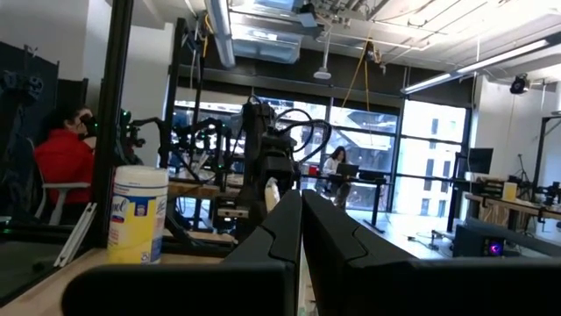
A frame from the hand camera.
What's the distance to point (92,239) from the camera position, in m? 0.661 m
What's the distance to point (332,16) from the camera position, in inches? 133.5 in
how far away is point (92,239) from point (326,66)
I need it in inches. 174.9 in
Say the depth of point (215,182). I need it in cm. 174.6 cm
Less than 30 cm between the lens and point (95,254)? no
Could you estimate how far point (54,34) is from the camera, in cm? 315.3 cm
